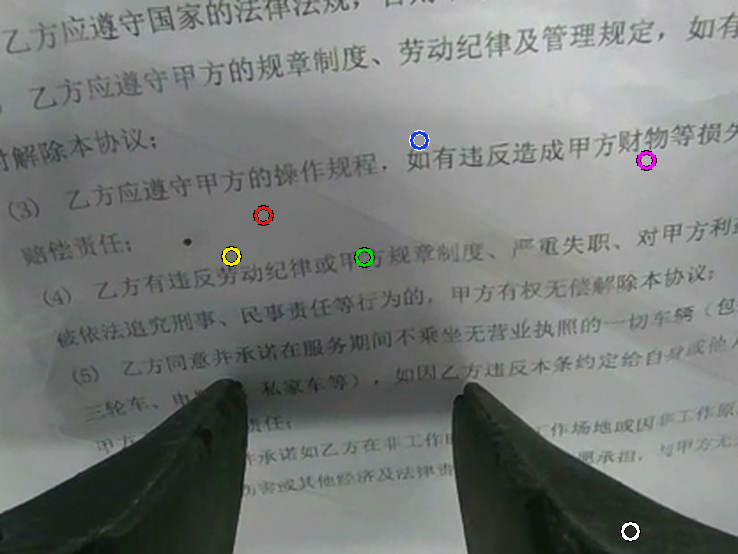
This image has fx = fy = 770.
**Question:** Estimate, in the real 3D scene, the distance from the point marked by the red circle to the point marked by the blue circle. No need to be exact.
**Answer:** About 3 centimetres

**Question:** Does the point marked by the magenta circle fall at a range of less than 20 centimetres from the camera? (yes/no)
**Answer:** Yes

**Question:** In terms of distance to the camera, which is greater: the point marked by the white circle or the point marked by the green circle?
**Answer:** The point marked by the green circle

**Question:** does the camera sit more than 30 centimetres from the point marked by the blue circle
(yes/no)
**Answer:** No

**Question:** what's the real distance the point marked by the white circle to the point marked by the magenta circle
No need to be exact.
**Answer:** About 7 centimetres

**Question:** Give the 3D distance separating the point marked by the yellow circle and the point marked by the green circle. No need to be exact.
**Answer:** About 2 centimetres

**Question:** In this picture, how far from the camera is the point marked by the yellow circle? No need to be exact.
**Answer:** About 13 centimetres

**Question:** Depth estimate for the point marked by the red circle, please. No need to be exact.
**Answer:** About 13 centimetres

